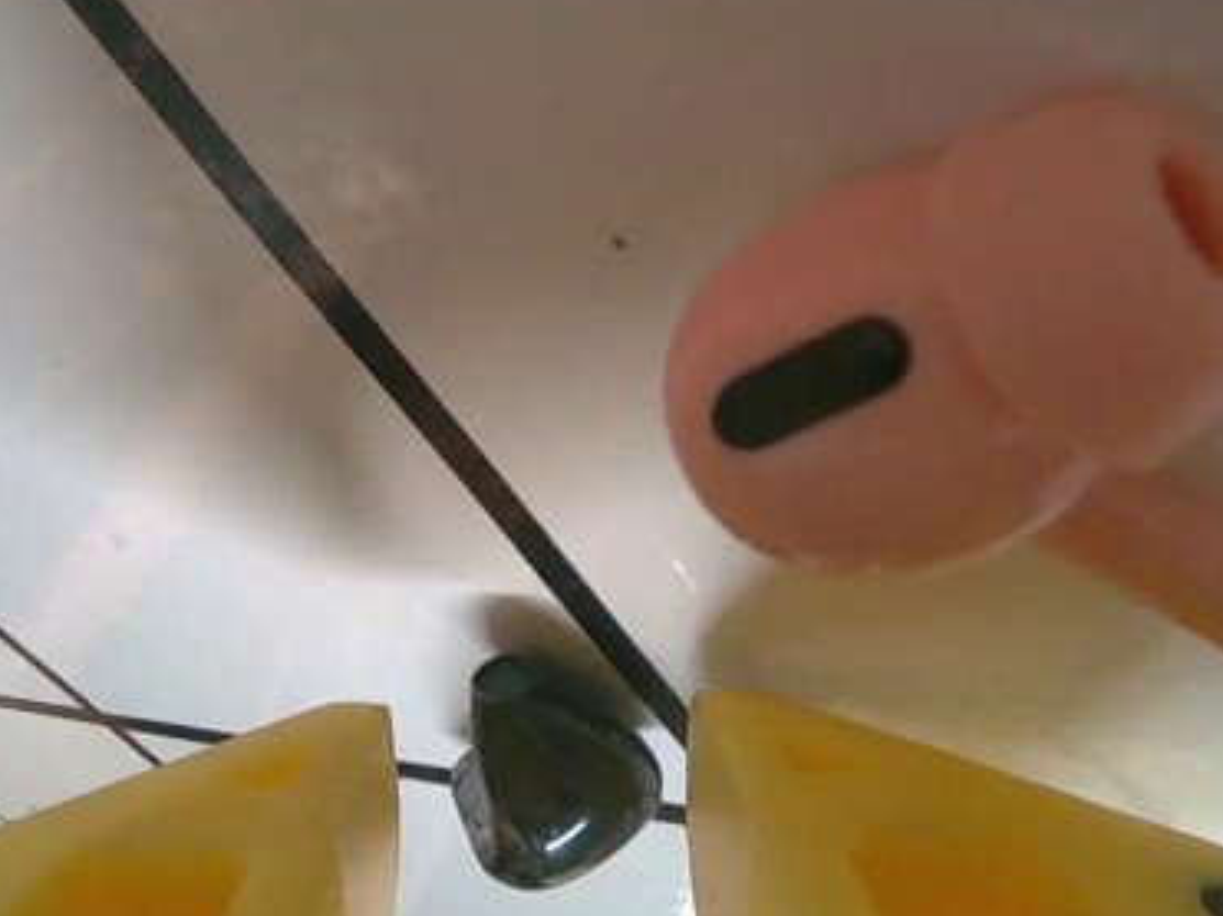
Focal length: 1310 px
Work out whether the pink earbud at (x=960, y=360) or the black earbud at (x=558, y=782) is the more distant one.
The black earbud.
Report the point-to-point distance between the pink earbud at (x=960, y=360) and the black earbud at (x=558, y=782). (in metres) Round it.
I'd say 0.06m.
